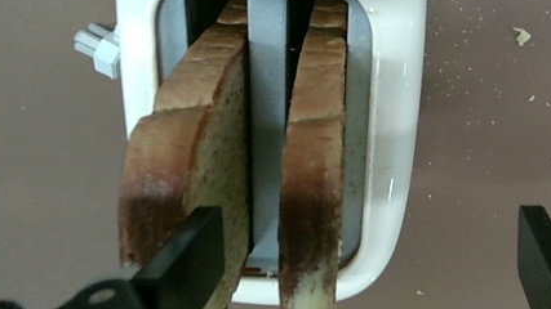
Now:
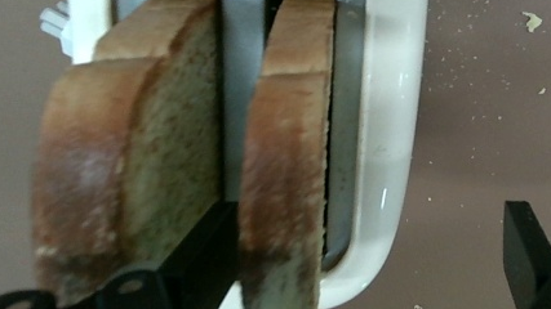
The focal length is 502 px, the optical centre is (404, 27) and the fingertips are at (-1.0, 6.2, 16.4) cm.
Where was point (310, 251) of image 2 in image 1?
[333, 263]
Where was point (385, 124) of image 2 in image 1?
[389, 147]
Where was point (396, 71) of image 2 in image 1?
[398, 103]
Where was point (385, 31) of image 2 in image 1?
[388, 71]
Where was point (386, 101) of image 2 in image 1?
[390, 128]
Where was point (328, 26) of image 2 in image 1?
[341, 73]
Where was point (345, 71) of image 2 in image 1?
[354, 102]
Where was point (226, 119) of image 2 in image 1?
[253, 143]
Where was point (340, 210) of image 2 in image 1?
[351, 217]
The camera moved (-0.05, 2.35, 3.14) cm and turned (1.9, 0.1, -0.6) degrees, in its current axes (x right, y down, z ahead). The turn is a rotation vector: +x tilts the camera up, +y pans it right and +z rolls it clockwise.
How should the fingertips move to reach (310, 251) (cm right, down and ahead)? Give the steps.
Match in image 1: (333, 263)
Lens distortion: small
Corrected for the turn = (333, 263) rotated by (-1.9, -0.1, 0.6) degrees = (328, 283)
Disparity in y = 283 - 251 = 32 px
Pixels from centre = 283 - 27 = 256 px
Depth = (focal length * move down - pixels from centre * move ahead) / disparity = (502 * 2.35 - 256 * 3.14) / 32 = (1179.7 - 803.84) / 32 = 375.86 / 32 = 11.7 cm
Right of the camera = (x - centre x) * depth / focal length = (310 - 404) * 11.7 / 502 = -2.2 cm
Down from the camera = (y - centre y) * depth / focal length = (251 - 27) * 11.7 / 502 = 5.2 cm
Offset = (right, down, depth) - fingertips = (-2.2, 5.2, 11.7) - (-1.0, 6.2, 16.4) = (-1.2, -1.0, -4.7) cm
Is that point where the fingertips would close? maybe
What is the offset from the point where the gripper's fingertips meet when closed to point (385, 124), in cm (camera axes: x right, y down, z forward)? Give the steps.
Match in image 1: (389, 147)
Lens distortion: small
Corrected for the turn = (389, 147) rotated by (-1.9, -0.1, 0.6) degrees = (387, 165)
Disparity in y = 165 - 124 = 41 px
Pixels from centre = 165 - 27 = 138 px
Depth = (focal length * move down - pixels from centre * move ahead) / disparity = (502 * 2.35 - 138 * 3.14) / 41 = (1179.7 - 433.32) / 41 = 746.38 / 41 = 18.2 cm
Right of the camera = (x - centre x) * depth / focal length = (385 - 404) * 18.2 / 502 = -0.7 cm
Down from the camera = (y - centre y) * depth / focal length = (124 - 27) * 18.2 / 502 = 3.5 cm
Offset = (right, down, depth) - fingertips = (-0.7, 3.5, 18.2) - (-1.0, 6.2, 16.4) = (0.3, -2.7, 1.8) cm
Is that point where the fingertips would close? no
